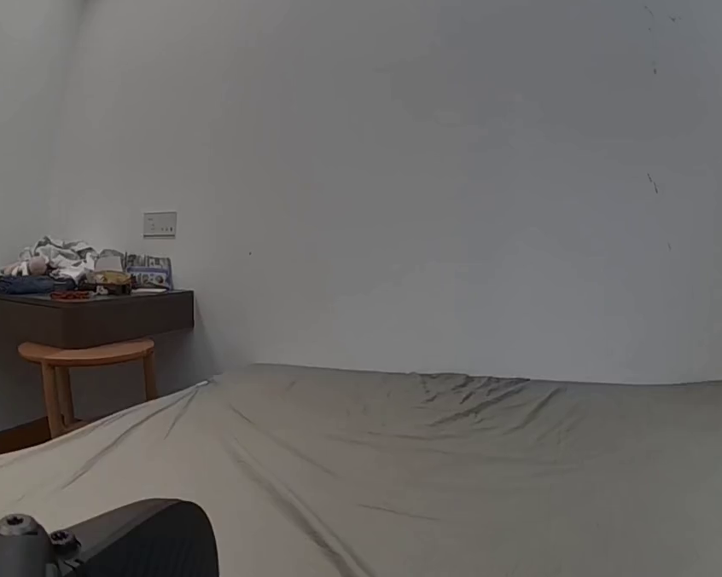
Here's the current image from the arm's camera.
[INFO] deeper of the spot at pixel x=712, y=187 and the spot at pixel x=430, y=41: the spot at pixel x=430, y=41
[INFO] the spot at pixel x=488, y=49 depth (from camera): 4.8ft
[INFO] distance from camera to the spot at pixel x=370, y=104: 5.2ft
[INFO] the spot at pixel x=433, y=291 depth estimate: 5.1ft
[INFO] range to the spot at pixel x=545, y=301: 4.7ft
